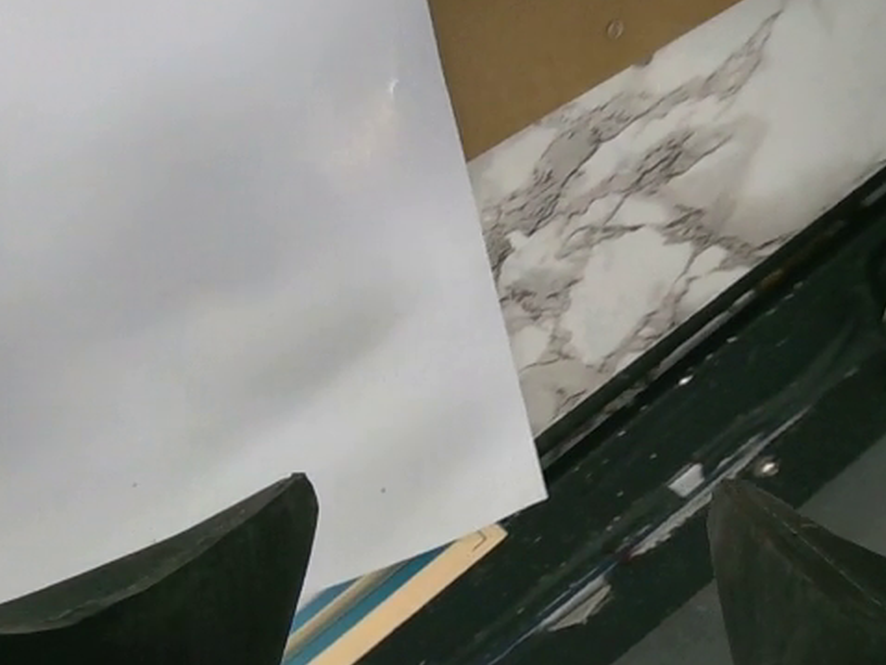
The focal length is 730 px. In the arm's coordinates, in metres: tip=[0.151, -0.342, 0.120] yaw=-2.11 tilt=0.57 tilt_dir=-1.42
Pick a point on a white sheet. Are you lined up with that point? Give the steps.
White sheet: at (191, 232)
Going straight down, the gripper lands at: (380, 317)
Gap right in the image ≈ -0.049 m
Gap up in the image ≈ 0.035 m
Image right, in the arm's axes = (cos(yaw), sin(yaw)) = (cos(-2.11), sin(-2.11)) = (-0.513, -0.858)
Image up, in the arm's axes = (-sin(yaw), cos(yaw)) = (0.858, -0.513)
Move = gap right × image right + gap up × image up = -0.049 × (-0.513, -0.858) + 0.035 × (0.858, -0.513) = (0.055, 0.024) m
Target = tip + move = (0.151, -0.342) + (0.055, 0.024) = (0.206, -0.318) m
Distance to move = √(0.055² + 0.024²) = 0.060 m
Lined up (within 0.02 m)? 0.060 ≥ 0.02, so no
